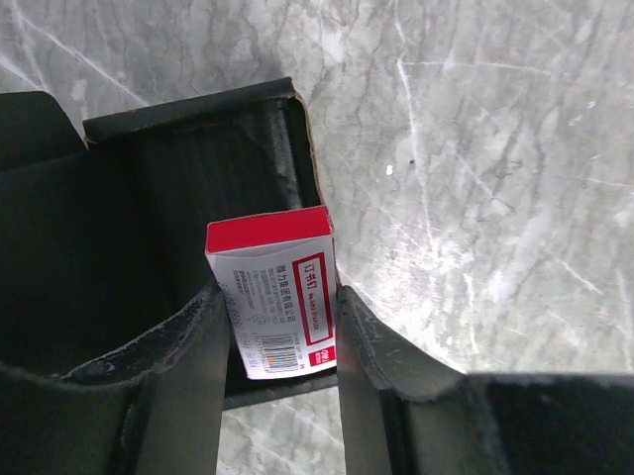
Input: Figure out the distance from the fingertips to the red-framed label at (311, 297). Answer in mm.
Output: Something like 17 millimetres.
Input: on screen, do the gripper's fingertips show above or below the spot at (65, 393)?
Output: In the camera image, the gripper's fingertips are above the spot at (65, 393).
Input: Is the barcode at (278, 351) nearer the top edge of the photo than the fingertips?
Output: No.
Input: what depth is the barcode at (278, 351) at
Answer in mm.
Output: Roughly 150 millimetres from the viewpoint.
